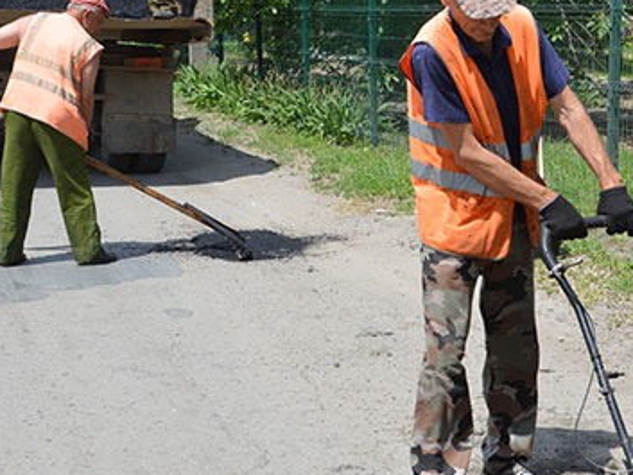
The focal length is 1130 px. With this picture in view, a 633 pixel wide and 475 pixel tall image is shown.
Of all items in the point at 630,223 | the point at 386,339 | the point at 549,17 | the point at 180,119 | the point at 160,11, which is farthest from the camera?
the point at 180,119

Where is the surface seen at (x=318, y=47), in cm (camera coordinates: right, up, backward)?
(4, 235, -1421)

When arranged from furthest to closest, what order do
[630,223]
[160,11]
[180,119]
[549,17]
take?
[180,119]
[160,11]
[549,17]
[630,223]

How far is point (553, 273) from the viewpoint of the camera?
3.66 metres

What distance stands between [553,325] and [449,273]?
271 centimetres

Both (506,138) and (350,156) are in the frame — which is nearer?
(506,138)

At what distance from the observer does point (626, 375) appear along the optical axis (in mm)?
5438

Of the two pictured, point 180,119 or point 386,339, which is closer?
point 386,339

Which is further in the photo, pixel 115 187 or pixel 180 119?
pixel 180 119

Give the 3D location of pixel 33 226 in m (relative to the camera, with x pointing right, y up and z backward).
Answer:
(-2.16, 0.08, -9.10)

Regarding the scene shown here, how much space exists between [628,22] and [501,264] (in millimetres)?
4232

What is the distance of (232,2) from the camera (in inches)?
620

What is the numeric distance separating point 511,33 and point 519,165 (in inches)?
18.2

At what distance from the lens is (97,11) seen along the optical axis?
25.3 feet

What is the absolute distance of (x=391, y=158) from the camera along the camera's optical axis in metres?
11.5

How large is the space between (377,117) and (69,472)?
8599mm

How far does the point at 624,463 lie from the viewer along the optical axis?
355 cm

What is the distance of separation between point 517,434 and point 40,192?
7384 millimetres

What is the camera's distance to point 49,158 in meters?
7.68

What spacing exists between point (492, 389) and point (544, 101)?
1.08 metres

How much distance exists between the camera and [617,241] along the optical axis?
303 inches

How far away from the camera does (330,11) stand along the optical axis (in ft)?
45.0

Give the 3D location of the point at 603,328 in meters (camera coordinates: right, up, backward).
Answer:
(1.59, -0.51, -6.13)
